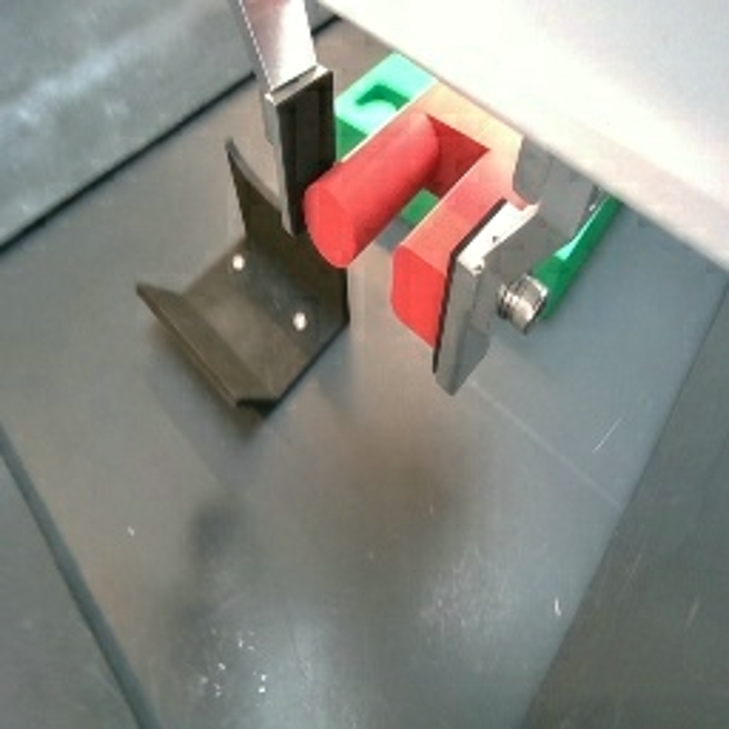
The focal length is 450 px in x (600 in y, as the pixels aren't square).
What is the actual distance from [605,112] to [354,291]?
0.303m

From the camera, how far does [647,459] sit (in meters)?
0.285

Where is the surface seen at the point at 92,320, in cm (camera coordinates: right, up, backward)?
(-21.8, 2.7, -36.5)

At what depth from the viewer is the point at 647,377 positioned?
31.3cm

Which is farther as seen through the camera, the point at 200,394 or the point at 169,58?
the point at 169,58

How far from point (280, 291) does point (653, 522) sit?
27.6 centimetres

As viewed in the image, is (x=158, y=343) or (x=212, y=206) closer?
(x=158, y=343)

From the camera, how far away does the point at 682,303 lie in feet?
1.121

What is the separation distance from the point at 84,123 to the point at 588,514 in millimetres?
510

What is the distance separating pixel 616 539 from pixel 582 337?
4.81 inches

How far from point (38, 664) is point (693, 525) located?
33.9 cm

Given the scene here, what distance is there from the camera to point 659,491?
25.7 centimetres

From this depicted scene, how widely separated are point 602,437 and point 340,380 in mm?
181

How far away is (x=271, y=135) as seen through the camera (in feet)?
0.476

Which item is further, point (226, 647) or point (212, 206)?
point (212, 206)

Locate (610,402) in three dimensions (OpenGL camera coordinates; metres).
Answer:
(0.177, -0.020, -0.306)

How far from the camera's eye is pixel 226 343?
33.7cm

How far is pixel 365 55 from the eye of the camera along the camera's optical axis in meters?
0.540

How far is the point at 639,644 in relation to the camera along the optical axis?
0.207 meters

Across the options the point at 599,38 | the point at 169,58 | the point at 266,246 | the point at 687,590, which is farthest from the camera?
the point at 169,58

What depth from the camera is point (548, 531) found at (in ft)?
0.878

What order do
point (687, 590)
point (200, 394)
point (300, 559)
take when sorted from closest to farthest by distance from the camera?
point (687, 590) < point (300, 559) < point (200, 394)

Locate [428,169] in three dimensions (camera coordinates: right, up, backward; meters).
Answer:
(0.028, 0.056, -0.169)
